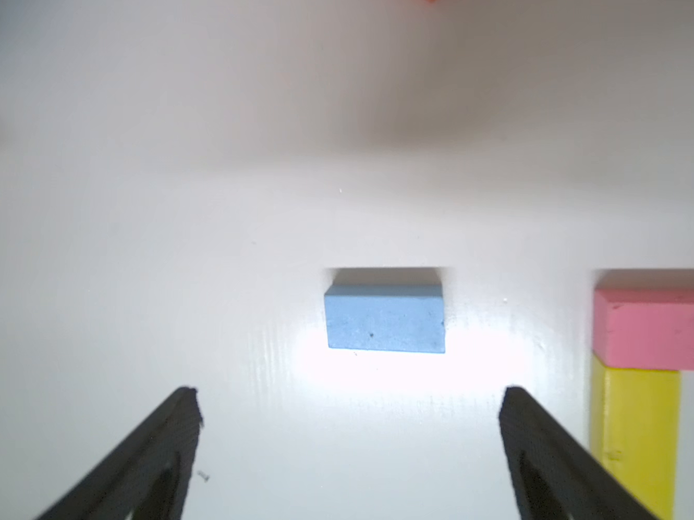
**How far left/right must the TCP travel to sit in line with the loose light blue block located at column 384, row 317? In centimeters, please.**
It comes to 1.9 cm to the right.

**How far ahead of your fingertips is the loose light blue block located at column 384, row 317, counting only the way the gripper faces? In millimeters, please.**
About 73 mm along the axis.

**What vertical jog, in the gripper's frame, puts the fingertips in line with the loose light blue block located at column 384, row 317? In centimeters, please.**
Shift 3.3 cm down.

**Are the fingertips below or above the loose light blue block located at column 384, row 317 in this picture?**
In the picture, the fingertips are below the loose light blue block located at column 384, row 317.

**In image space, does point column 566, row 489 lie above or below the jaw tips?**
Point column 566, row 489 appears below the jaw tips in the image.

